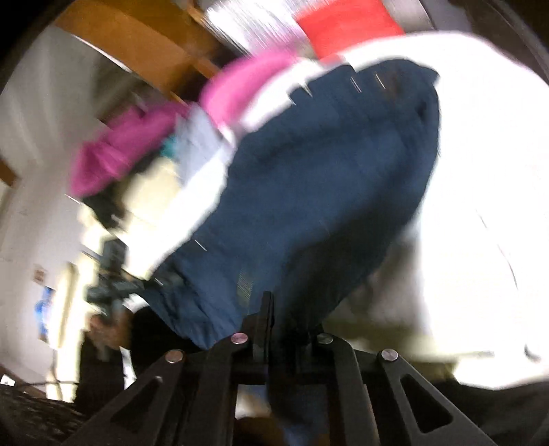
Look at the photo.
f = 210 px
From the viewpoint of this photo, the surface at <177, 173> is 30 inches away.
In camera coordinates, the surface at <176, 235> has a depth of 23 inches.
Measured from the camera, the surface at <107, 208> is 24 inches away.
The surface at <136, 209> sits 27 inches from the camera.
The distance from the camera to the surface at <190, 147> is 29 inches.
